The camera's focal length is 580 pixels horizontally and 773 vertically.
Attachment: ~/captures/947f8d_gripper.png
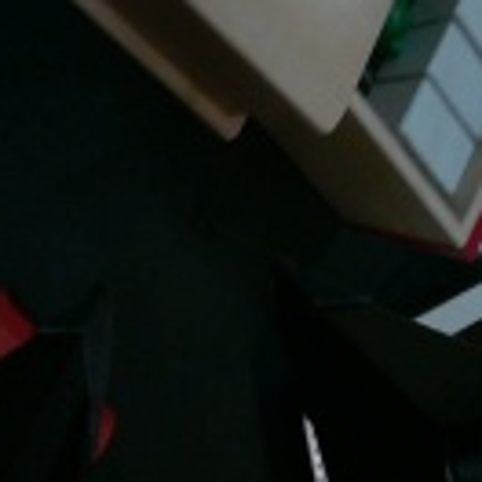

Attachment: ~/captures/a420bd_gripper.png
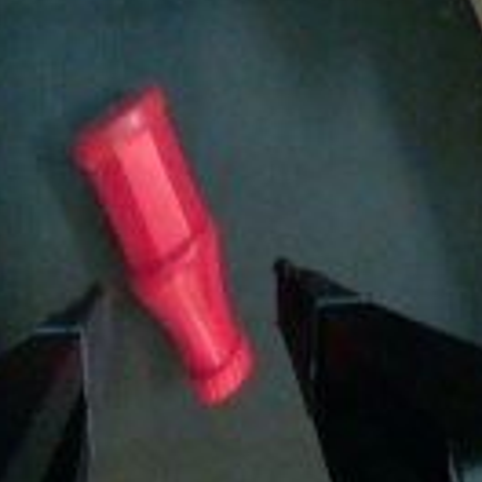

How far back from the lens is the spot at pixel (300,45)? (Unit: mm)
202 mm
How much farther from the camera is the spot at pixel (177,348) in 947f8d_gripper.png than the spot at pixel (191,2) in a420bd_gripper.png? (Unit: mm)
131 mm
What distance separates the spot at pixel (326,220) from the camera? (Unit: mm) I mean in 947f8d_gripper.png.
344 mm
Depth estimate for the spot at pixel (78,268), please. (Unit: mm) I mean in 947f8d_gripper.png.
300 mm
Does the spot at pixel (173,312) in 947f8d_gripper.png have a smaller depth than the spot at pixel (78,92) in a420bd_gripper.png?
Nope
